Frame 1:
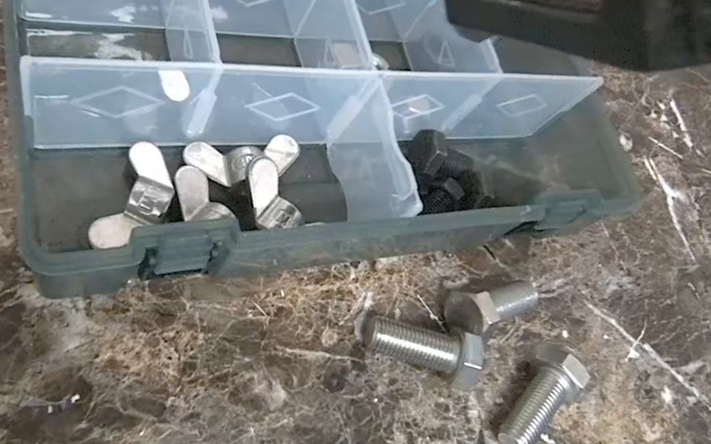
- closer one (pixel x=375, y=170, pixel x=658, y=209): pixel x=375, y=170
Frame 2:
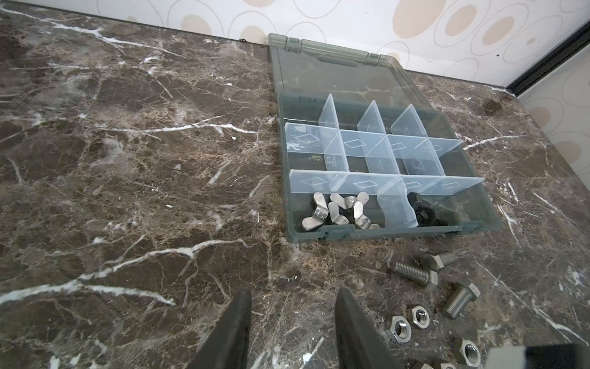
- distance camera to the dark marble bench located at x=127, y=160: 25.4 cm
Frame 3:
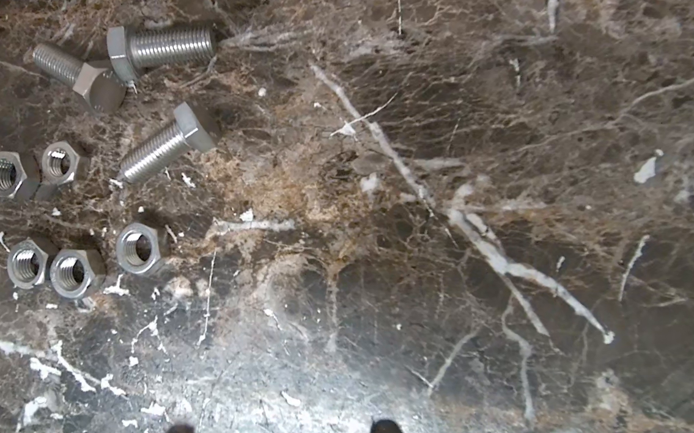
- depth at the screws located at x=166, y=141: 18.8 cm
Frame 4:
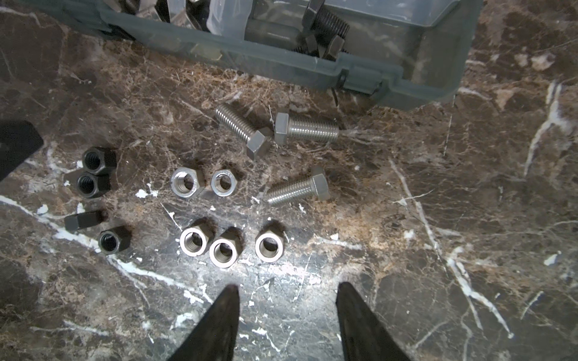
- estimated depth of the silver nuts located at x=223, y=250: 18.3 cm
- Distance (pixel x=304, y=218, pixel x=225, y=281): 9.1 cm
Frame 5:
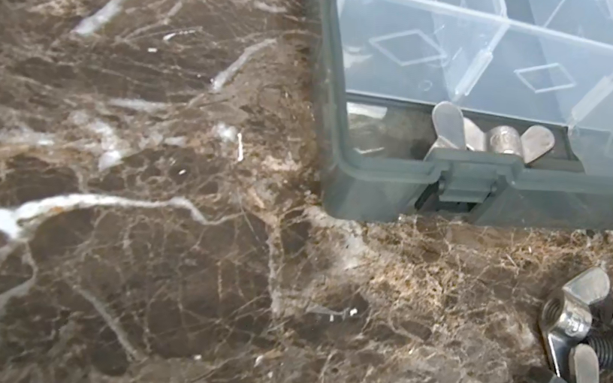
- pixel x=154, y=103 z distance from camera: 22.6 cm
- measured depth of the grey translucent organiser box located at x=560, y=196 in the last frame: 19.8 cm
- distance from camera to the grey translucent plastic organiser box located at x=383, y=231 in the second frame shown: 23.4 cm
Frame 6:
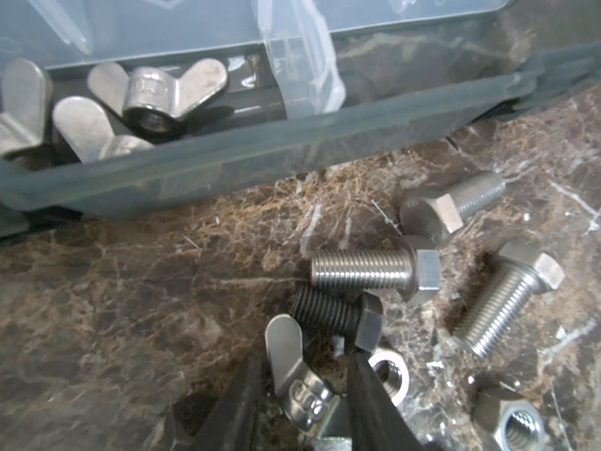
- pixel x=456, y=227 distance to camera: 10.1 cm
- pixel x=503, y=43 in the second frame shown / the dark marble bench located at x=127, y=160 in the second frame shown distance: 82.9 cm
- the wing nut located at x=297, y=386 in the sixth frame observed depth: 9.3 cm
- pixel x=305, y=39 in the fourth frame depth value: 15.1 cm
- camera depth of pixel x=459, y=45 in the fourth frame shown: 11.9 cm
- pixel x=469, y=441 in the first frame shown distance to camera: 27.8 cm
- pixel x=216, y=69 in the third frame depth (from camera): 20.3 cm
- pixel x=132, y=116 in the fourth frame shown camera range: 18.3 cm
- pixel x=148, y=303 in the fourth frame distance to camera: 19.2 cm
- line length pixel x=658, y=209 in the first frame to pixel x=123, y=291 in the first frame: 34.4 cm
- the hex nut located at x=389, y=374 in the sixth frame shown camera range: 10.8 cm
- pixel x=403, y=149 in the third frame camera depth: 19.9 cm
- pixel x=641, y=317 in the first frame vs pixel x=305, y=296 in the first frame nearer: pixel x=305, y=296 in the first frame
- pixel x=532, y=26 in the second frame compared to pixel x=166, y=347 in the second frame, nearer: pixel x=166, y=347 in the second frame
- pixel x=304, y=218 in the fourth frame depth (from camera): 17.7 cm
